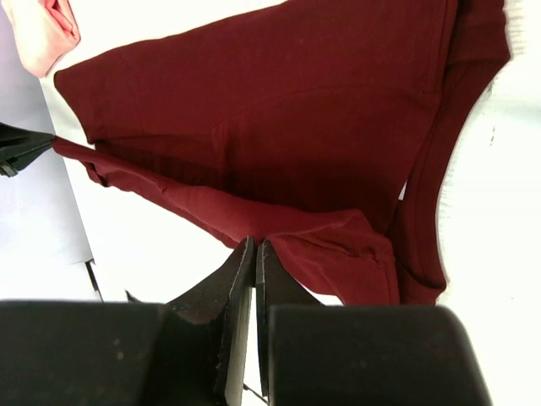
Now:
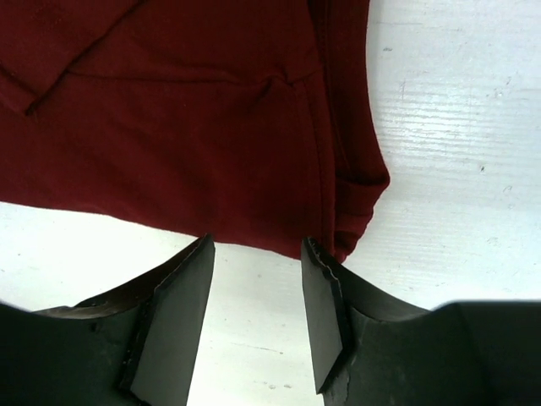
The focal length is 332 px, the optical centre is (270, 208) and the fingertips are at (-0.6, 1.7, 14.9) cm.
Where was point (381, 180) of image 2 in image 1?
[439, 287]
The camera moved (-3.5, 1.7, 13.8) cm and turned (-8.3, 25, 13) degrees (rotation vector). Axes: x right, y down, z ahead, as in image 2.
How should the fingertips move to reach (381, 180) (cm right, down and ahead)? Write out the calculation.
Same point in image 1: (439, 287)
Lens distortion: small
Corrected for the turn = (439, 287) rotated by (8.3, -25, -13) degrees = (287, 212)
Disparity in x = 287 − 381 = -94 px
Pixels from centre = 287 − 270 = 17 px
Depth = (focal length × move right − pixels from centre × move ahead) / disparity = (332 × (-3.5) − 17 × 13.8) / (-94) = (-1162 − 234.6) / (-94) = -1396.6 / (-94) = 14.9 cm
Right of the camera = (x − centre x) × depth / focal length = (381 − 270) × 14.9 / 332 = 5.0 cm
Down from the camera = (y − centre y) × depth / focal length = (180 − 208) × 14.9 / 332 = -1.3 cm
Offset = (right, down, depth) − fingertips = (5.0, -1.3, 14.9) − (-0.6, 1.7, 14.9) = (5.6, -3.0, 0.0) cm
Is that point where the fingertips would close? no
